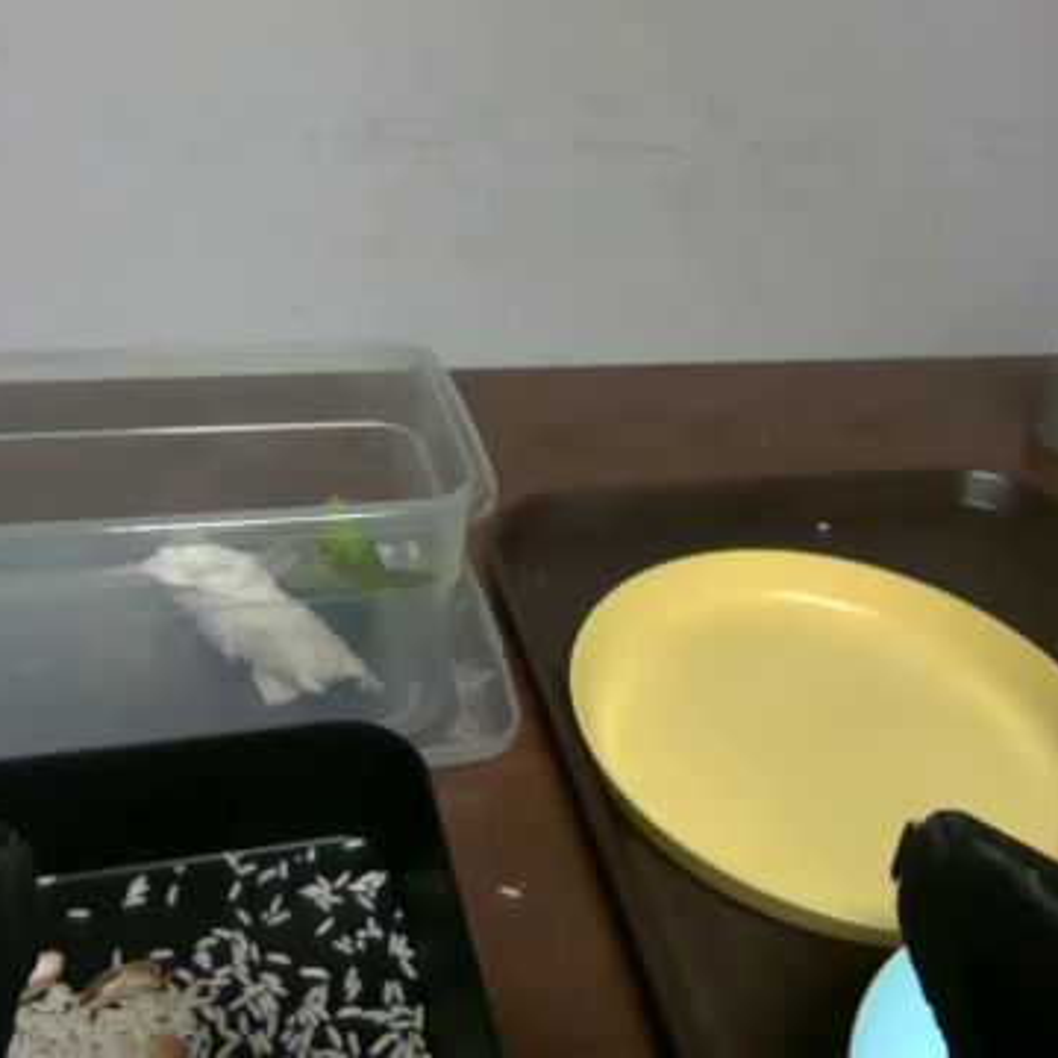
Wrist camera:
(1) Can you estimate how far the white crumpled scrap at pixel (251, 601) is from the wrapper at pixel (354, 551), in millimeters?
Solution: 34 millimeters
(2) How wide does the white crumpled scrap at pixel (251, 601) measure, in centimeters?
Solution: 2.9 centimeters
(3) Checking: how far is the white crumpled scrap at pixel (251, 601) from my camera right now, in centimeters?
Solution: 28.3 centimeters
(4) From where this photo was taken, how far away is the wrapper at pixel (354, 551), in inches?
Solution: 11.0 inches
